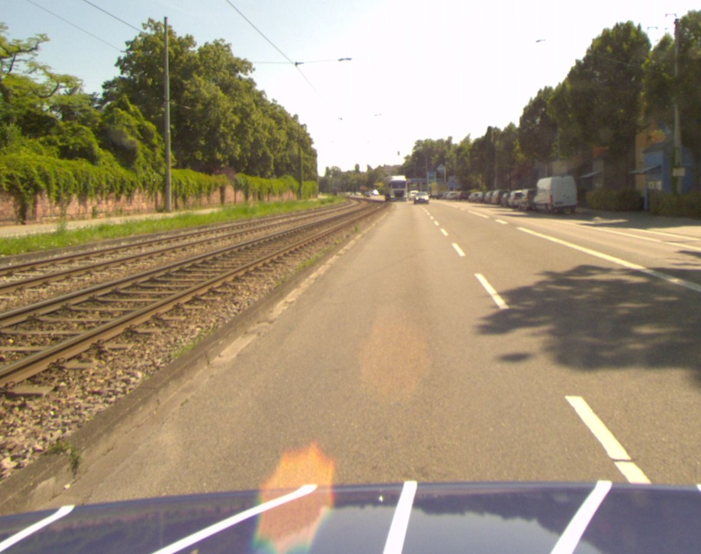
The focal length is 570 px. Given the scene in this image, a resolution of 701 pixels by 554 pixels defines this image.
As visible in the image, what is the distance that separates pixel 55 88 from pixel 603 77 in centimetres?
3844

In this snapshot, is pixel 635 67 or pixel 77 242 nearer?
pixel 77 242

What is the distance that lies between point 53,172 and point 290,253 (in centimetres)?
1328

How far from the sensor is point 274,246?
18.0 meters

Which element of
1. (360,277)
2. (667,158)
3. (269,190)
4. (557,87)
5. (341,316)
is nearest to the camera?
(341,316)

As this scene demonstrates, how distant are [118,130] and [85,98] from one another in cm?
1896

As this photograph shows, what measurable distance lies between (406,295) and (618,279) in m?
3.85

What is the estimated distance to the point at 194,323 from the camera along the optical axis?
7831mm

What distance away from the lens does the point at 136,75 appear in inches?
2182

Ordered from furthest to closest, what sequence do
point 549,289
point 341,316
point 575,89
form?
point 575,89, point 549,289, point 341,316

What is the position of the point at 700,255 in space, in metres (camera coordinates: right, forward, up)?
(8.56, 13.15, 0.48)

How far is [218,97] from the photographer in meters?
48.4

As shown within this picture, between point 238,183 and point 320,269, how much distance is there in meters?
42.3

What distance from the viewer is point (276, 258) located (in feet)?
44.8

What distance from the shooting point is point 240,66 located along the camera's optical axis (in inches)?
2389

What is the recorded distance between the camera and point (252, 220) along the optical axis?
30.4 meters

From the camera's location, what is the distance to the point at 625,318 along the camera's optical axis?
6860 mm

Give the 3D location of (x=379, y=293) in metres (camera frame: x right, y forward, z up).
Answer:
(0.52, 9.35, -0.23)

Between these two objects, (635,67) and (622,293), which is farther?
(635,67)

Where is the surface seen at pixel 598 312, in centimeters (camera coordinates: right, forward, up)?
(325, 723, -46)

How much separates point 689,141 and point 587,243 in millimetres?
18720

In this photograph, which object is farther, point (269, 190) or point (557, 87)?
point (269, 190)

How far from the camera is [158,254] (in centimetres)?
1466
